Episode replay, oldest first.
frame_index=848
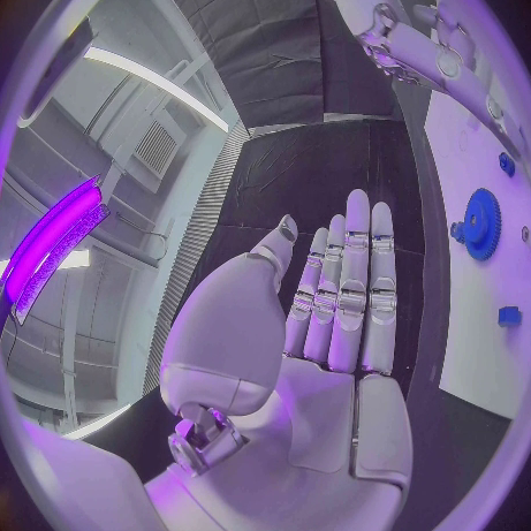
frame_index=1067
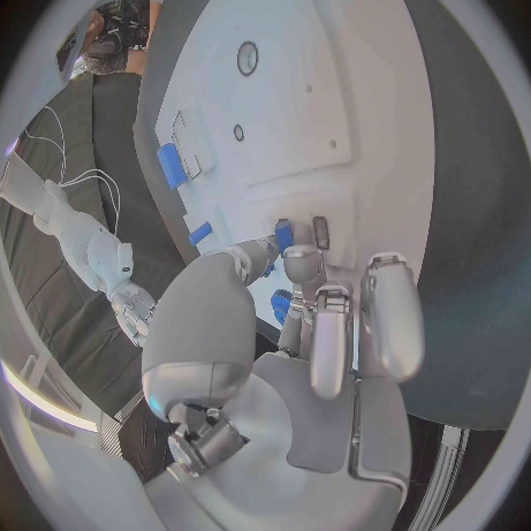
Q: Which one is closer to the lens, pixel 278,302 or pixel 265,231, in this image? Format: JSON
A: {"value": "pixel 265,231"}
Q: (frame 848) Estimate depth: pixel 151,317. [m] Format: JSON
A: {"value_m": 1.44}
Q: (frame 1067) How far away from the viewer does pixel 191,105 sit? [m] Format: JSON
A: {"value_m": 0.13}
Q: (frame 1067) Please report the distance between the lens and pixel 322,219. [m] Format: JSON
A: {"value_m": 0.11}
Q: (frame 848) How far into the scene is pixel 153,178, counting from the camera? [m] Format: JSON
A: {"value_m": 1.63}
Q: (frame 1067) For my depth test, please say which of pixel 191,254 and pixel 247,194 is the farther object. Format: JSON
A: {"value": "pixel 191,254"}
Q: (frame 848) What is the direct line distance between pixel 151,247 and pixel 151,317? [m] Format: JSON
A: {"value_m": 0.77}
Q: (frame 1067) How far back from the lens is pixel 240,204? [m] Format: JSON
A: {"value_m": 0.18}
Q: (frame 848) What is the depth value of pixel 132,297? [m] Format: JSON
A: {"value_m": 1.67}
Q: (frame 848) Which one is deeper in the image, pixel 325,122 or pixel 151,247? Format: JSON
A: {"value": "pixel 151,247"}
